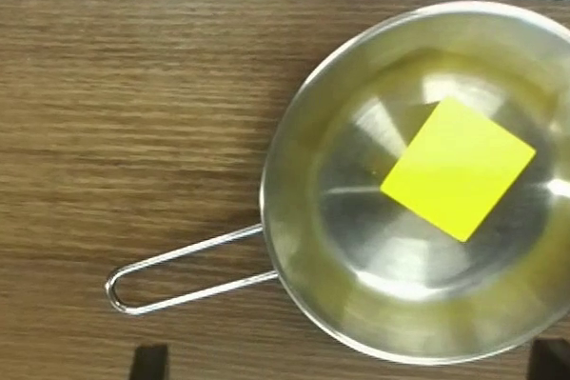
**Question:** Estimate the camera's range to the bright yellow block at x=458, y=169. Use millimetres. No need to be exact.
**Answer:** 254 mm

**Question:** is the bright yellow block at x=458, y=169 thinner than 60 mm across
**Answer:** yes

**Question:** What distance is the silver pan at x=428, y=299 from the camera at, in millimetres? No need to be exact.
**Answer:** 294 mm

